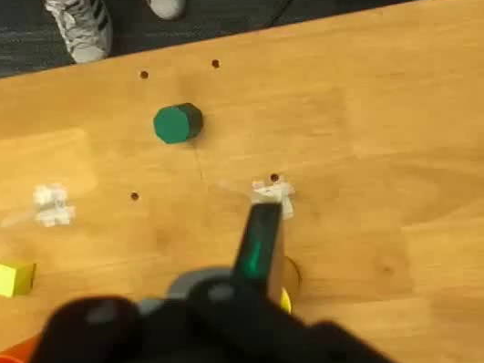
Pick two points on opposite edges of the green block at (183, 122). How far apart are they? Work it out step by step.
True span ≈ 4.8 cm
Opposite edges: (155, 129), (202, 118)
Apparent span = √((202 - 155)² + (129 - 118)²) = 48 px
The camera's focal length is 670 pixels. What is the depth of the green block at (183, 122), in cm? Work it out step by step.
Distance = focal length × true span / apparent span = 670 × 4.8 / 48 = 67.0 cm
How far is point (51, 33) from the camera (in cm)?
150.7
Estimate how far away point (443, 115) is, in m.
0.655
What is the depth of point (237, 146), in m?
0.698
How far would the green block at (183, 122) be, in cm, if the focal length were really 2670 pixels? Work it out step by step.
Distance = focal length × true span / apparent span = 2670 × 4.8 / 48 = 267.0 cm
